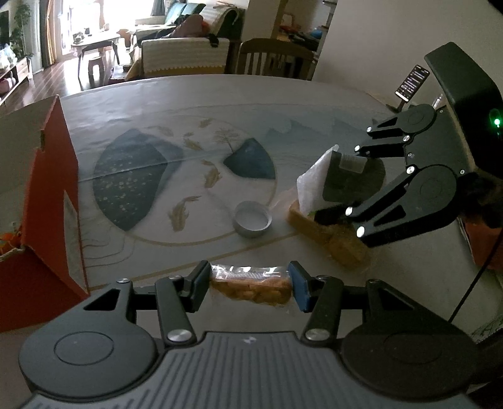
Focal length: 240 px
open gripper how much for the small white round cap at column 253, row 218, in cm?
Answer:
4.0 centimetres or so.
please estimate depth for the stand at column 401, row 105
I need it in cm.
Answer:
Around 67.2 centimetres.
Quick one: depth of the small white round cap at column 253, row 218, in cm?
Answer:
Looks like 25.3 centimetres.
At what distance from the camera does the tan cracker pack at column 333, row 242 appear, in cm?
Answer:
23.5 centimetres.
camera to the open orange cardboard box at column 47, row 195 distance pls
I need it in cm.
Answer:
The depth is 12.9 centimetres.
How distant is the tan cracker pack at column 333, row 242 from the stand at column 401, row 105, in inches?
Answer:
Somewhere around 30.0 inches.
